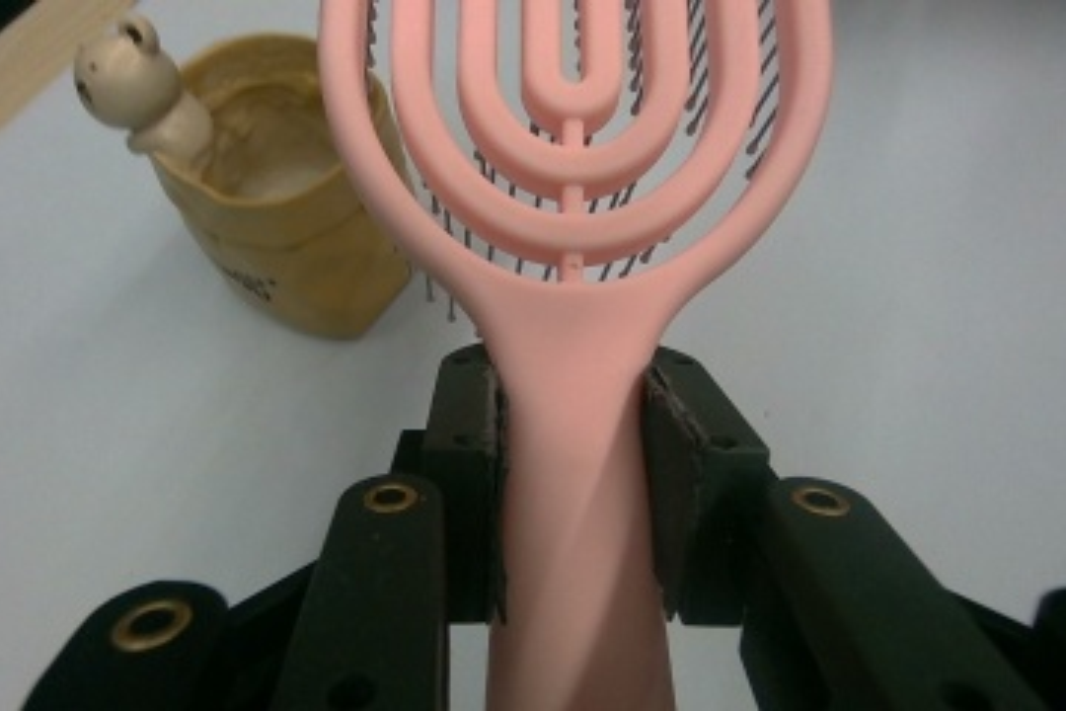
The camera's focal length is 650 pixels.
<question>With pixel x growing to the right, is the x of the pink paddle hairbrush minus the x of the yellow cup negative or positive?</question>
<answer>positive</answer>
<question>If the yellow cup had to be moved to sit on the centre marker, should it go left or right?</question>
<answer>right</answer>
<question>To get the yellow cup sharp after focusing on the pink paddle hairbrush, would the focus have to move farther out?</question>
<answer>yes</answer>
